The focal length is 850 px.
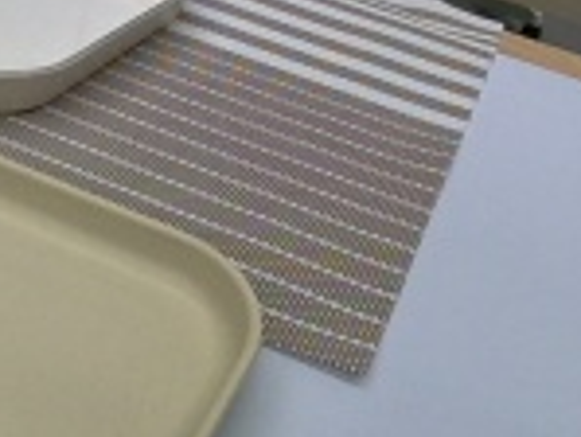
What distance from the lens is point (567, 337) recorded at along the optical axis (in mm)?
248

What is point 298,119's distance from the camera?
31.7 cm

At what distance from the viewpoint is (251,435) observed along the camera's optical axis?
0.193 m

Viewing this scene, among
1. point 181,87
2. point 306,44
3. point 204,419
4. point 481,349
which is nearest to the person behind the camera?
point 204,419

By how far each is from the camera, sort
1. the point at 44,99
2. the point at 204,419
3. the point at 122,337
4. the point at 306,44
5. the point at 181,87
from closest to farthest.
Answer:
the point at 204,419 < the point at 122,337 < the point at 44,99 < the point at 181,87 < the point at 306,44

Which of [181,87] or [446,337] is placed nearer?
[446,337]

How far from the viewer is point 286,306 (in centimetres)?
23.1

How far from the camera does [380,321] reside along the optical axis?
0.234 metres

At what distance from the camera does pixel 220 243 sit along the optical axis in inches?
9.69

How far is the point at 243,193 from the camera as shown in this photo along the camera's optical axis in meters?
0.270

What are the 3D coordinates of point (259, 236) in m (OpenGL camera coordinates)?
(-0.010, -0.005, -0.253)

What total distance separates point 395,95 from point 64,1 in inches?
5.67

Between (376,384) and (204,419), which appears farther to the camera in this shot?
(376,384)

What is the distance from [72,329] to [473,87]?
0.232 meters

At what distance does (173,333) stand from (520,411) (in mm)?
90

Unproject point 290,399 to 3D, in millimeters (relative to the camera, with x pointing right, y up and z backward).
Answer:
(0, -43, -204)

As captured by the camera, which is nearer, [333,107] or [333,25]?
[333,107]

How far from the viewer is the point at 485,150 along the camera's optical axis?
32.9 centimetres

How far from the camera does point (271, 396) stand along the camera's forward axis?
20.3 cm

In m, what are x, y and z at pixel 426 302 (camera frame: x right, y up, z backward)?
(0.039, -0.024, -0.246)

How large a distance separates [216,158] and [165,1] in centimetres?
8.7

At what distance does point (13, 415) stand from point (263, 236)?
9.7 cm

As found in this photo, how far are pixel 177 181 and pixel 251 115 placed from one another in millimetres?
56
